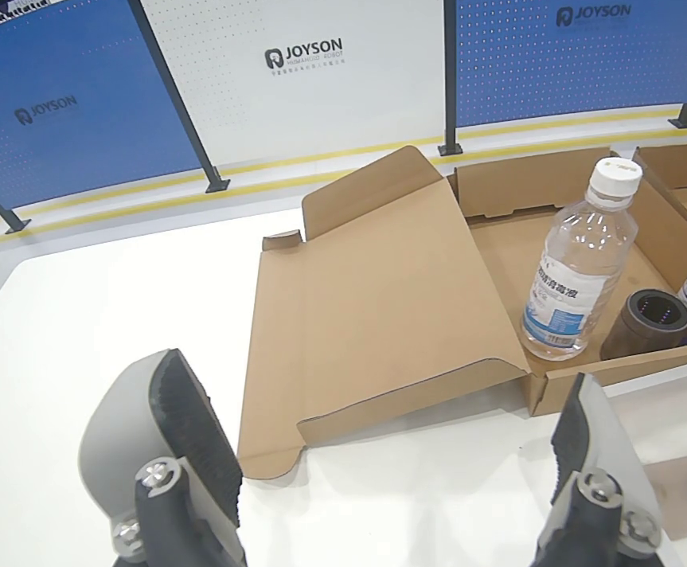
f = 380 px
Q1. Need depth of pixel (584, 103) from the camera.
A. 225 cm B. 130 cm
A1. A. 225 cm

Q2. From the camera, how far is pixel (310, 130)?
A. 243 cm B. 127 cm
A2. A. 243 cm

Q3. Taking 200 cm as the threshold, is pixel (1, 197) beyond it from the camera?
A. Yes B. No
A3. A. Yes

